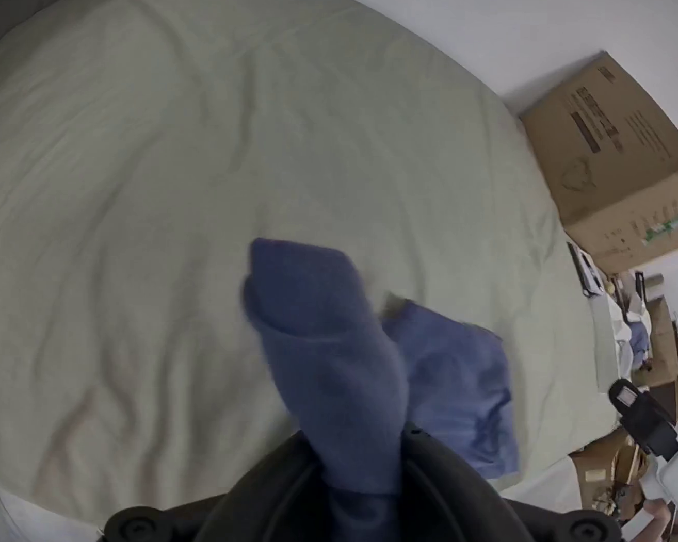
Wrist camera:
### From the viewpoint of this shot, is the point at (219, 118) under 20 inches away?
yes

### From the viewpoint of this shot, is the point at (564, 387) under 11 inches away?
no

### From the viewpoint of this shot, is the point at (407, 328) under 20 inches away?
yes

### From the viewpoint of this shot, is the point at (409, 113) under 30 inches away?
yes

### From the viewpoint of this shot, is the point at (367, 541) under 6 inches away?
yes

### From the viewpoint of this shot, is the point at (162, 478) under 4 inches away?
no

